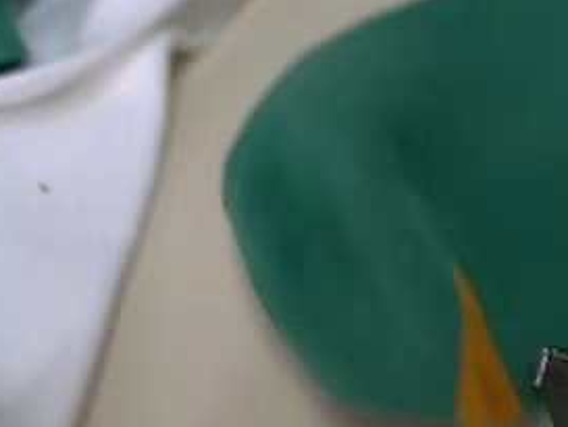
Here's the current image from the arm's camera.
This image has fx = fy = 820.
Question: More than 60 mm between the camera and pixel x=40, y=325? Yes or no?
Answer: Yes.

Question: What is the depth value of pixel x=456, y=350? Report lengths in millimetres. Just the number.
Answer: 114

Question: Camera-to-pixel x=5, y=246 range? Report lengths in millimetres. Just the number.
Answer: 139

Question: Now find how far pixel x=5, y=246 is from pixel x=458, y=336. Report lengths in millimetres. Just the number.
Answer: 77

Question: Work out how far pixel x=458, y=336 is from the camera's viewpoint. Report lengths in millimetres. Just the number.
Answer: 115

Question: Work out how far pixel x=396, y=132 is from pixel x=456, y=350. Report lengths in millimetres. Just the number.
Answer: 39

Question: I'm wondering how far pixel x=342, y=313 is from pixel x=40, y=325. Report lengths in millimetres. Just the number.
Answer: 50

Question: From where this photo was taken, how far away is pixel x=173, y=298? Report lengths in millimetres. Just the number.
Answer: 136

